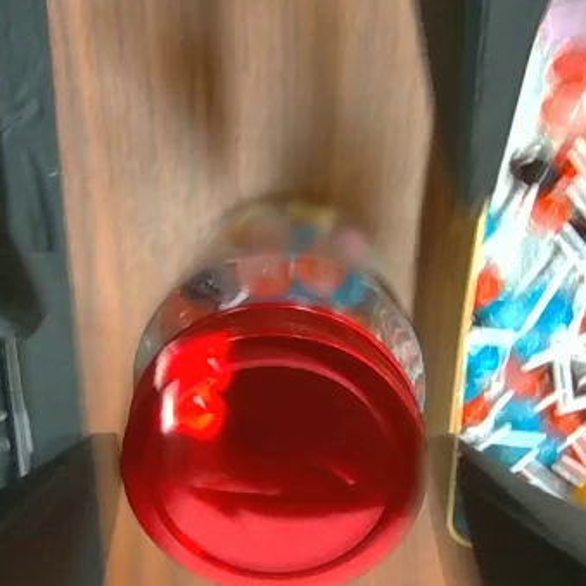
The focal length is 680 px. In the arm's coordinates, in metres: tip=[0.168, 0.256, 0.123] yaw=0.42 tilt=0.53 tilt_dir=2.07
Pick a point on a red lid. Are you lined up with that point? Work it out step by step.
Red lid: at (275, 431)
Where the gripper would land: (270, 446)
Offset right in the picture ≈ 0.002 m
Offset up in the picture ≈ 0.010 m
Picture right, in the arm's axes = (cos(yaw), sin(yaw)) = (cos(0.42), sin(0.42)) = (0.913, 0.408)
Picture up, in the arm's axes = (-sin(yaw), cos(yaw)) = (-0.408, 0.913)
Move = offset right × picture right + offset up × picture up = 0.002 × (0.913, 0.408) + 0.010 × (-0.408, 0.913) = (-0.002, 0.010) m
Target = tip + move = (0.168, 0.256) + (-0.002, 0.010) = (0.166, 0.266) m
Distance to move = √((-0.002)² + 0.010²) = 0.010 m
Lined up (within 0.02 m)? 0.010 < 0.02, so yes
